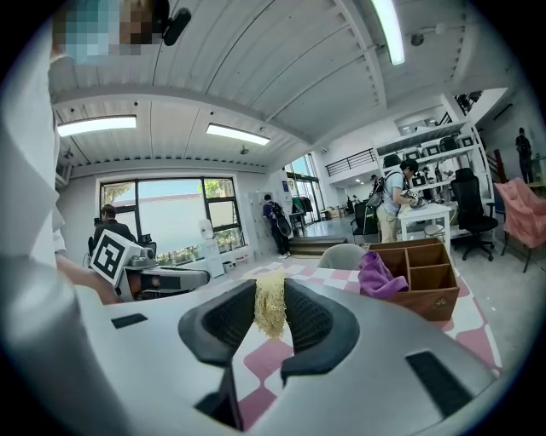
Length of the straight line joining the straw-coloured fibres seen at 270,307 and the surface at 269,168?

442 cm

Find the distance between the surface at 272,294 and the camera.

10 cm

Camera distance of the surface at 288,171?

490 cm

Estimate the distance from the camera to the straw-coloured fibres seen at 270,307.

9 cm

